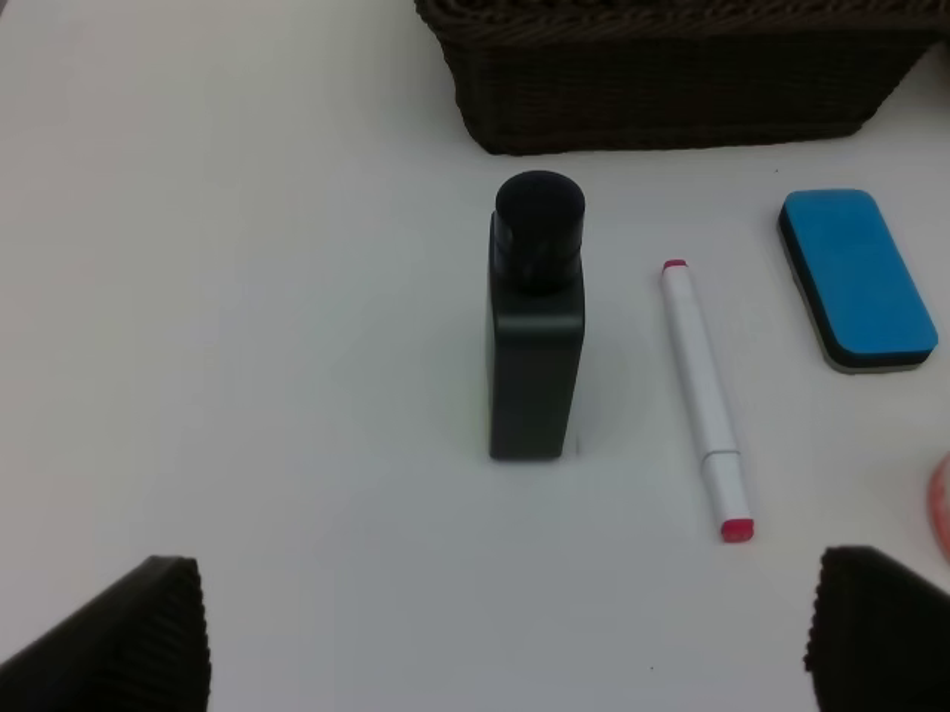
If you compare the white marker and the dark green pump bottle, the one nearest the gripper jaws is the dark green pump bottle.
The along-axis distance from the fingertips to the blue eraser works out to 338 millimeters.
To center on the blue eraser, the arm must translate right.
